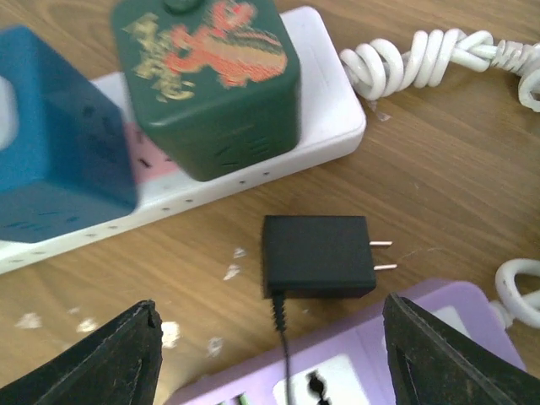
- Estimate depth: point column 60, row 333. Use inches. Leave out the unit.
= 7.0
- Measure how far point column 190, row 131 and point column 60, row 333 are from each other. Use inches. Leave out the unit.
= 5.8
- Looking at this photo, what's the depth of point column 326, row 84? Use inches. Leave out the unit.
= 6.3
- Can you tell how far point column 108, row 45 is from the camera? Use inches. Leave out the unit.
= 8.4
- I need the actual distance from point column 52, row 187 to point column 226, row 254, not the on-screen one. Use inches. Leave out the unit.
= 3.6
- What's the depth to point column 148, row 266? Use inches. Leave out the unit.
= 7.2
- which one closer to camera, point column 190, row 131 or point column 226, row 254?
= point column 190, row 131
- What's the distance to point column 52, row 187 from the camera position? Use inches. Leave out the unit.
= 4.2
